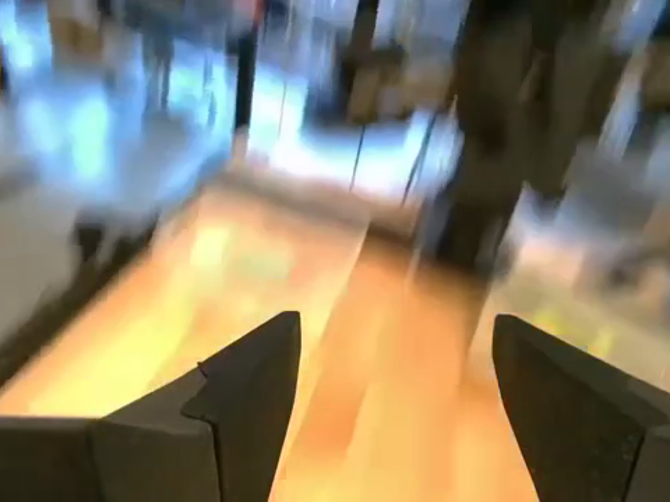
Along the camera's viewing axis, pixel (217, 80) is 309.3 cm out.
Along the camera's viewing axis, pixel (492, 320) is 47.9 cm out.
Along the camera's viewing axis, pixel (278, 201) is 61.1 cm out.
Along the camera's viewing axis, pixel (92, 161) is 231.7 cm out.
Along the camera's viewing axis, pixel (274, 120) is 278.7 cm out.
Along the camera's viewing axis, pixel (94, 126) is 259.9 cm out.
